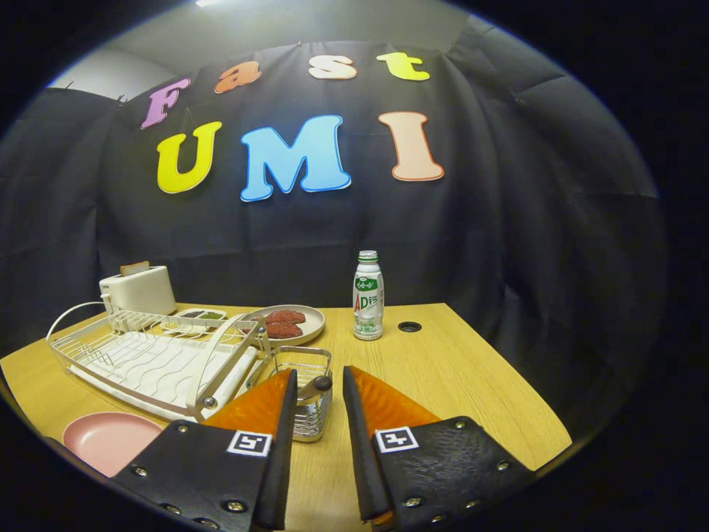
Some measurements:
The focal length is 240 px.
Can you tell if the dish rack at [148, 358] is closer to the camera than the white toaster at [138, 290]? yes
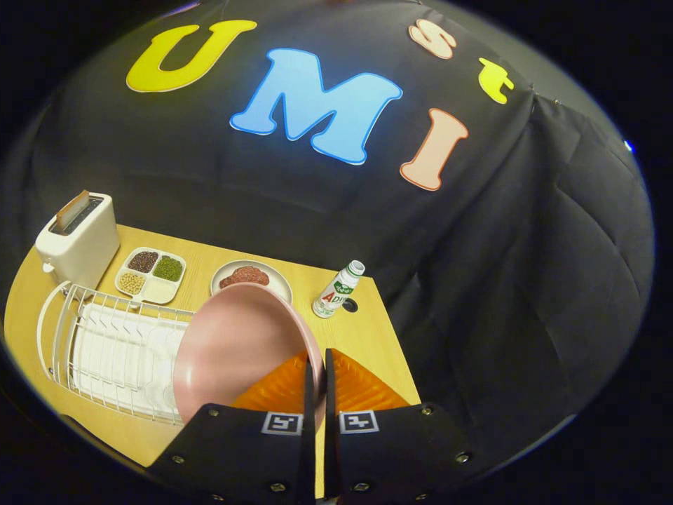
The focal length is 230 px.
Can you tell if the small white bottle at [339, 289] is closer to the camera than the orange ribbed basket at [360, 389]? no
